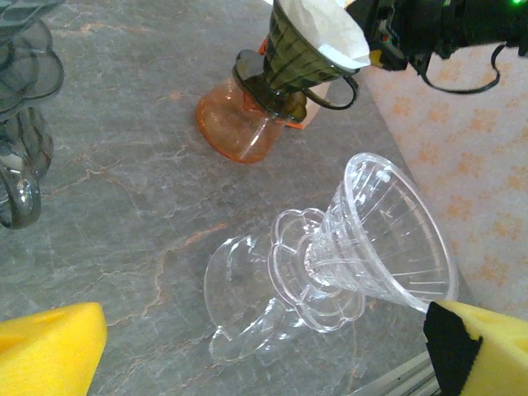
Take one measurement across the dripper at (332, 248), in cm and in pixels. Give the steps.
True span ≈ 19.7 cm
Edge pixels: (204, 282), (435, 221)
Span in pixels = √((435 − 204)² + (282 − 221)²) = 239 px
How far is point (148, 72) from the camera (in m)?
0.376
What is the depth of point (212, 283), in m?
0.298
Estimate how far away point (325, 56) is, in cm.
26.6
